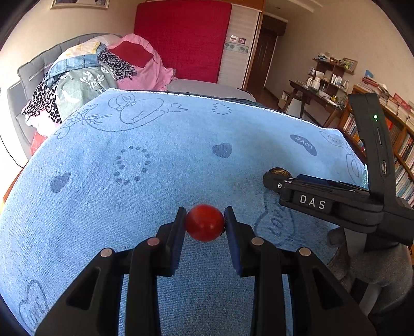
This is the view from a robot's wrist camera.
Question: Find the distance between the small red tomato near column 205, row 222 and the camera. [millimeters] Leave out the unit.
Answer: 107

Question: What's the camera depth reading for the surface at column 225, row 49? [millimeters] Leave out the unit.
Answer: 2453

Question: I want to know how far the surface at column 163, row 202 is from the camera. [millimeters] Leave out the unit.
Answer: 158

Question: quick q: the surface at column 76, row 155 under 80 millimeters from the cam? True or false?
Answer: false

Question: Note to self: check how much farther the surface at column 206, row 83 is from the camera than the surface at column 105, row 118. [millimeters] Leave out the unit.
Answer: 1651

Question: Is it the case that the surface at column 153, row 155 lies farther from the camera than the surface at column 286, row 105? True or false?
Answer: false

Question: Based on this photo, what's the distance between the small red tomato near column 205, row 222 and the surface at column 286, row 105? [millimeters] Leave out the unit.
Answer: 2964

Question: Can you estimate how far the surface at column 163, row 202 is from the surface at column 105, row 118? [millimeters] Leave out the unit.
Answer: 214

